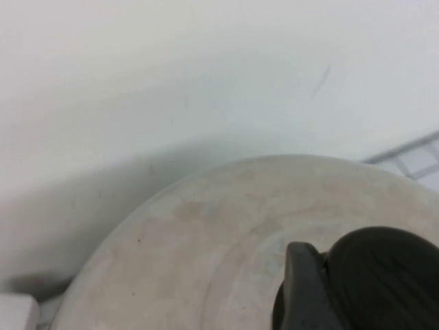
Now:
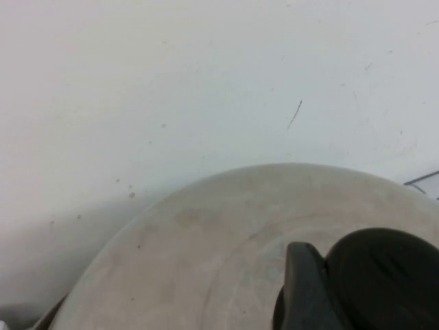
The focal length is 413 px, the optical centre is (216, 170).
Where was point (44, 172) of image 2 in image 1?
[72, 150]
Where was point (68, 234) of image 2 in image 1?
[93, 202]
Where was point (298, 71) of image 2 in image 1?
[335, 41]
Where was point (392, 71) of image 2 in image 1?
[430, 35]
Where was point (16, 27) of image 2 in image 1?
[45, 12]
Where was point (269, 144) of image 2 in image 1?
[296, 112]
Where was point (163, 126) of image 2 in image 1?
[192, 101]
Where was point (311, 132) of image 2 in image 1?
[339, 98]
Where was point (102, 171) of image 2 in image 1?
[129, 146]
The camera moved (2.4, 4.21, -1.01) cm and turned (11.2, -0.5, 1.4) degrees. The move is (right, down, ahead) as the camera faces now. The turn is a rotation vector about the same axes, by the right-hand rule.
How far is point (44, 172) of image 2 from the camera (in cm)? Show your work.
Match in image 1: (72, 150)
Lens distortion: small
With the camera's turn undone = (72, 150) rotated by (-11.2, 0.5, -1.4) degrees = (75, 235)
Shift in y = 235 - 172 = 63 px
Pixels from centre = 235 - 170 = 65 px
Depth = (focal length * move down - pixels from centre * move ahead) / shift = (413 * 4.21 - 65 * (-1.01)) / 63 = (1738.73 - (-65.65)) / 63 = 1804.38 / 63 = 28.6 cm
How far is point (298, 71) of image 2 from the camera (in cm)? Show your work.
Match in image 1: (335, 41)
Lens distortion: small
With the camera's turn undone = (335, 41) rotated by (-11.2, 0.5, -1.4) degrees = (332, 123)
Shift in y = 123 - 71 = 52 px
Pixels from centre = 123 - 170 = -47 px
Depth = (focal length * move down - pixels from centre * move ahead) / shift = (413 * 4.21 - (-47) * (-1.01)) / 52 = (1738.73 - 47.47) / 52 = 1691.26 / 52 = 32.5 cm
